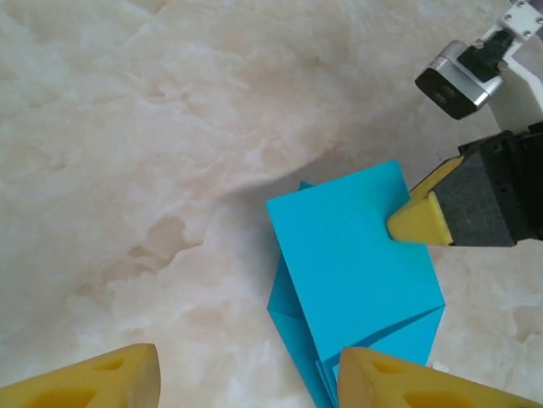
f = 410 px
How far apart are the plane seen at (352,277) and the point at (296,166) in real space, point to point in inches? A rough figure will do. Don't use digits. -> four inches
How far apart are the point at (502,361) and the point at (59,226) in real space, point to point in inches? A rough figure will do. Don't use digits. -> thirteen inches
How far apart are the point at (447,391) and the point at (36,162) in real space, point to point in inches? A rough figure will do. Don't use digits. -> nine inches
